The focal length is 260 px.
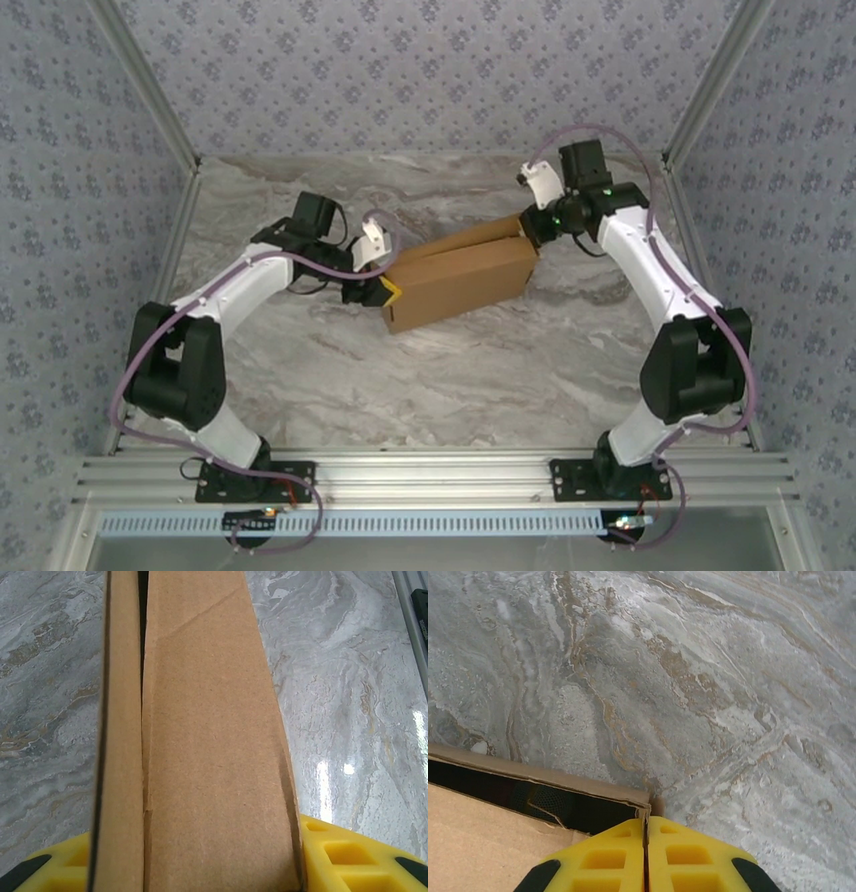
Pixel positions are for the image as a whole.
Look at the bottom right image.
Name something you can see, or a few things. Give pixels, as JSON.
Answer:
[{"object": "flat brown panel", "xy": [481, 838]}]

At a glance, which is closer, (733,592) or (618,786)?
(618,786)

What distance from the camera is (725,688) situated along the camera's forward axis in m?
0.29

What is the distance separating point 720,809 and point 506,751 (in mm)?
242

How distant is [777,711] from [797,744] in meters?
0.04

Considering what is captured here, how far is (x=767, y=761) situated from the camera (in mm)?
274

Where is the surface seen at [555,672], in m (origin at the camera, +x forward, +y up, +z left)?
(0.309, 0.070, 0.104)

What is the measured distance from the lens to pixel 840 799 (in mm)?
262

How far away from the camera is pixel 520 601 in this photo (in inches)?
13.05

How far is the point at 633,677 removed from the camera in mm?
302

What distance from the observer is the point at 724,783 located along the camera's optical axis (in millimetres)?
273

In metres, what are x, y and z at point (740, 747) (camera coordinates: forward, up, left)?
(0.279, -0.016, -0.105)

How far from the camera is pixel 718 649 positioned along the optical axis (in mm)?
302

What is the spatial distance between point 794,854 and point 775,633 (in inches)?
9.47

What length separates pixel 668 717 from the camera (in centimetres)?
29.0

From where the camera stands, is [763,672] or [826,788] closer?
[826,788]

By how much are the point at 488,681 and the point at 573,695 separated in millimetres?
109

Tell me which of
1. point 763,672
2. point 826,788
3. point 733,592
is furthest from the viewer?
point 733,592
